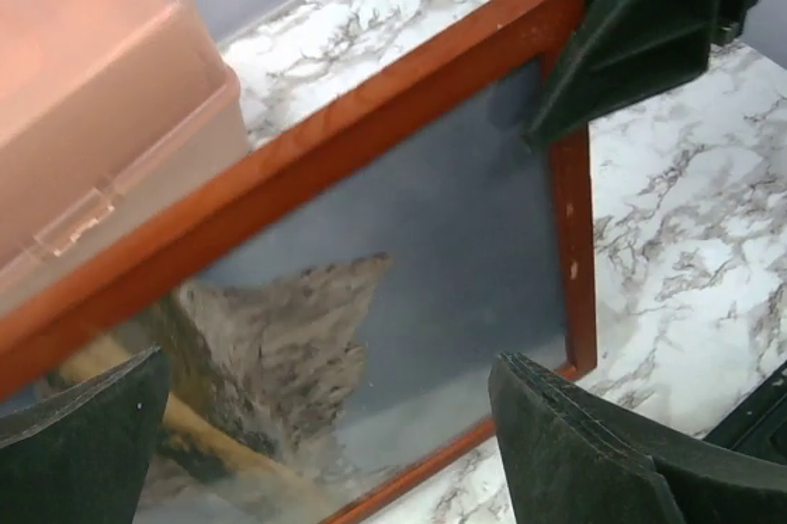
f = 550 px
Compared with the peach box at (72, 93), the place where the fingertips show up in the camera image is lower.
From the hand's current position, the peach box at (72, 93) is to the left.
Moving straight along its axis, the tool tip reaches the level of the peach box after 32.5 centimetres.
